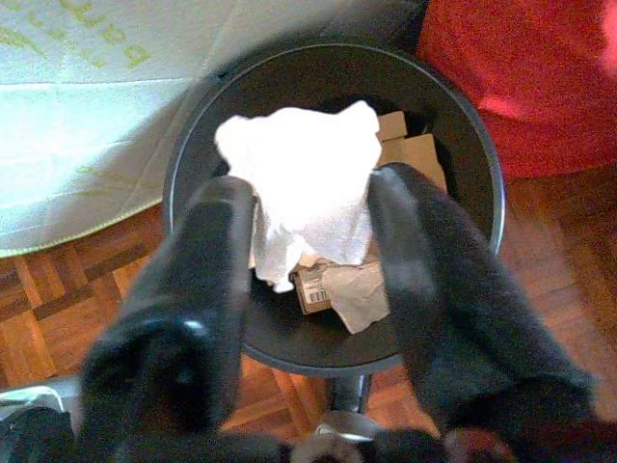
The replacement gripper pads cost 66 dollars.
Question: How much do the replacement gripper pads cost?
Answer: 66 dollars

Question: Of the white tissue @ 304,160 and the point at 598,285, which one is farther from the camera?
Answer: the point at 598,285

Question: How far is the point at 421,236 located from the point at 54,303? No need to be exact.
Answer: about 77 cm

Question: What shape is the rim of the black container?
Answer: The rim of the black container is round.

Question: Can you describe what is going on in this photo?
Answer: A dark gripper is holding something white and crumpled over a round black container with pieces of brown cardboard inside. The container stands on a wooden floor. There is a pale quilted surface at the upper left and something red at the upper right.

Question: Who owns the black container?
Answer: I can't tell from the photo who owns it.

